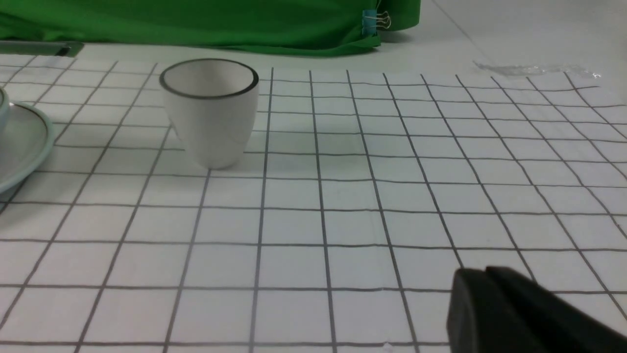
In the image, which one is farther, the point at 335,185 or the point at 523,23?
the point at 523,23

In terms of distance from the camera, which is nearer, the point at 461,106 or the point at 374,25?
the point at 461,106

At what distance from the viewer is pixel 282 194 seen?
0.373 meters

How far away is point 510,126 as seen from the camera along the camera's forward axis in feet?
1.637

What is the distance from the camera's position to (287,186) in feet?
1.254

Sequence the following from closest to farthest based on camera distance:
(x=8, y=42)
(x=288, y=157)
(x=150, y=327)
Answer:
(x=150, y=327) → (x=288, y=157) → (x=8, y=42)

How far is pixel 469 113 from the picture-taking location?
518mm

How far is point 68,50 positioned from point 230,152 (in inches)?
13.25

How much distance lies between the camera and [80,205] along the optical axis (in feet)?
1.121

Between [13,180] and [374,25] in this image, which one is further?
[374,25]

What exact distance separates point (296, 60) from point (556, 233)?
0.392 m

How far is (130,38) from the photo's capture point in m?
0.592

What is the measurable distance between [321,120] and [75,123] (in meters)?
0.242

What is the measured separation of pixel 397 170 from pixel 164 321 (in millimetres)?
241

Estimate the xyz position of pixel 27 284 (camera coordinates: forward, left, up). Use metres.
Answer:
(0.281, 0.186, -0.063)

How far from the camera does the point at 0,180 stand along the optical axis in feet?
1.093

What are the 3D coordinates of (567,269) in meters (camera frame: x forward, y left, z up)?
(0.328, -0.180, -0.063)

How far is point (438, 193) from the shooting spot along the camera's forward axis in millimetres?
390

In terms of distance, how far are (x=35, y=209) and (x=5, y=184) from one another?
2.7 centimetres

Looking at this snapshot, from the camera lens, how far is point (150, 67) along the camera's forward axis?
544 mm

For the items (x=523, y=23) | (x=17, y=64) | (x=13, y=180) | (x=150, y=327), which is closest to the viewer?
(x=150, y=327)

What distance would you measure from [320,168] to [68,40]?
0.415 m

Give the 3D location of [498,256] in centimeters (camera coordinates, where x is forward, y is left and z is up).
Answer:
(33.3, -13.2, -5.4)
